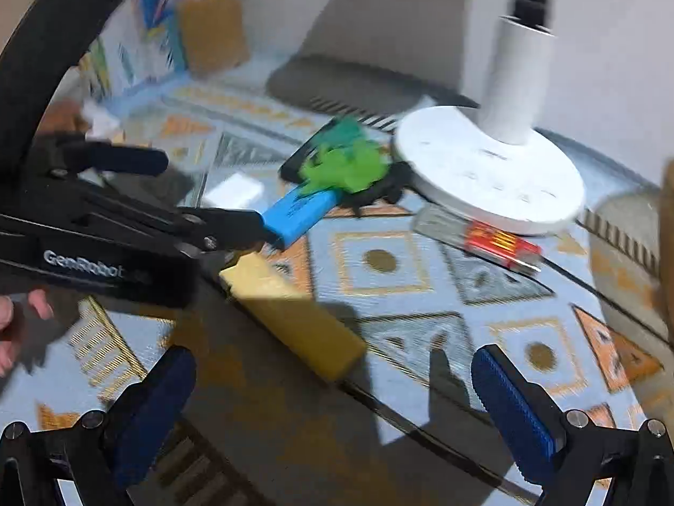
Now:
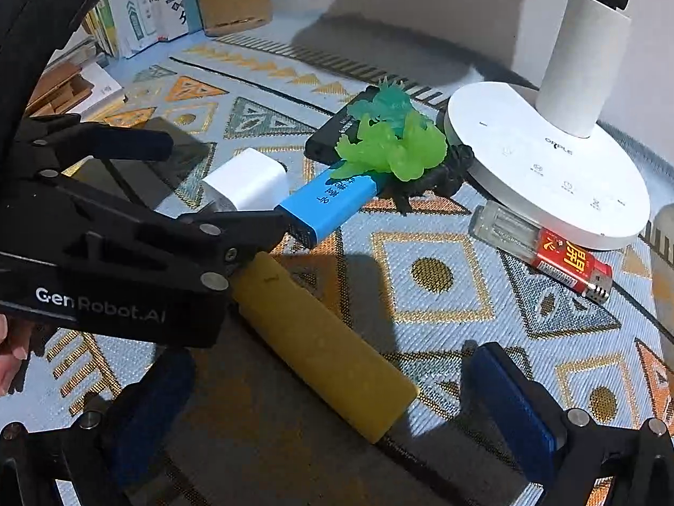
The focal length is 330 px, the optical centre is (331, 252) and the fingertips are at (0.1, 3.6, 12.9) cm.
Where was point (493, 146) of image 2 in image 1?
[432, 160]
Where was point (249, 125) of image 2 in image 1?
[234, 155]
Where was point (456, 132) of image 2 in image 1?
[403, 151]
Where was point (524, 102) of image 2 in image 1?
[466, 120]
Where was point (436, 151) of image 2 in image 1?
[378, 168]
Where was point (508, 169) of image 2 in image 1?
[444, 177]
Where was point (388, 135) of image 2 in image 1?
[341, 158]
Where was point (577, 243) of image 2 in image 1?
[506, 230]
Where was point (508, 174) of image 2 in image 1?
[444, 181]
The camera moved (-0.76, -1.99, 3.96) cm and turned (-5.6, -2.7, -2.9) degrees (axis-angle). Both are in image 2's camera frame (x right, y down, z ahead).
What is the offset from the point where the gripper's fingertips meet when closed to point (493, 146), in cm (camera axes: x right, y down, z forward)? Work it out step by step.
Match in image 1: (432, 160)
Lens distortion: too large to triangulate
Estimated depth ≈ 15.9 cm
Right of the camera ≈ 8.9 cm
Down from the camera ≈ -5.8 cm
Offset = (right, down, depth) - fingertips = (8.9, -5.8, 15.9) - (0.1, 3.6, 12.9) = (8.8, -9.4, 3.0) cm
Between the fingers? no
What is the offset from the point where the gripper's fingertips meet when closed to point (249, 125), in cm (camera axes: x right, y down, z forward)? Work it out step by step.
Match in image 1: (234, 155)
Lens distortion: small
Corrected for the turn = (234, 155) rotated by (5.6, 2.7, 2.9) degrees = (254, 116)
Shift in y = 116 - 125 = -9 px, too small to triangulate
Estimated depth ≈ 19.9 cm
Right of the camera ≈ -5.3 cm
Down from the camera ≈ -8.3 cm
Offset = (right, down, depth) - fingertips = (-5.3, -8.3, 19.9) - (0.1, 3.6, 12.9) = (-5.4, -11.9, 7.0) cm
Between the fingers? no
